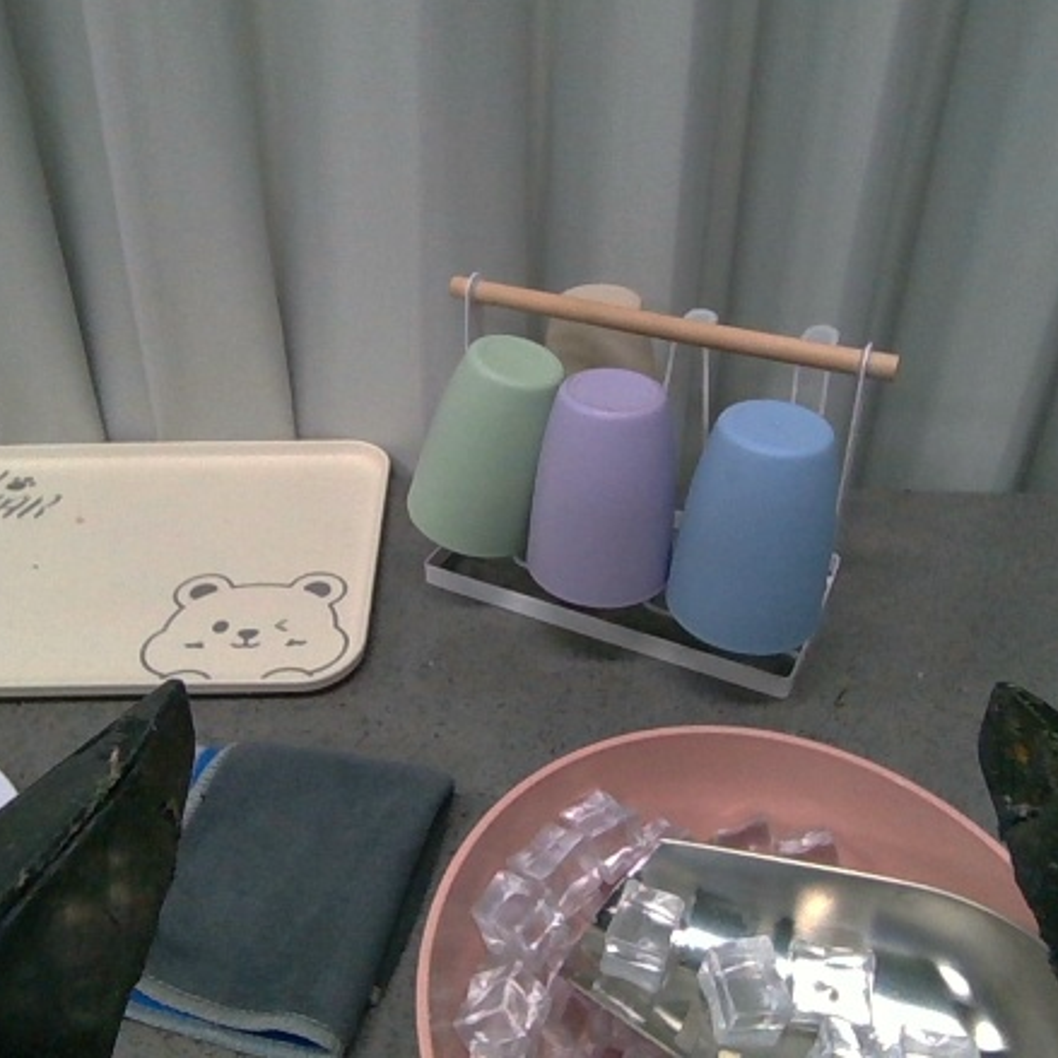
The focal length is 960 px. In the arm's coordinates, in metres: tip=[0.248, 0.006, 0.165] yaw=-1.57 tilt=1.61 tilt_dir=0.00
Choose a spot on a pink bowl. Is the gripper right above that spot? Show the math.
Pink bowl: pixel (521, 842)
Spot straight below the gripper: below the image
Offset right in the image ≈ -0.002 m
Offset up in the image ≈ 0.158 m
Image right, in the arm's axes = (cos(yaw), sin(yaw)) = (cos(-1.57), sin(-1.57)) = (0.001, -1.000)
Image up, in the arm's axes = (-sin(yaw), cos(yaw)) = (1.000, 0.001)
Move = offset right × image right + offset up × image up = -0.002 × (0.001, -1.000) + 0.158 × (1.000, 0.001) = (0.158, 0.002) m
Target = tip + move = (0.248, 0.006) + (0.158, 0.002) = (0.406, 0.008) m
Length of the move = √(0.158² + 0.002²) = 0.158 m
Lined up (within 0.02 m)? 0.158 ≥ 0.02, so no
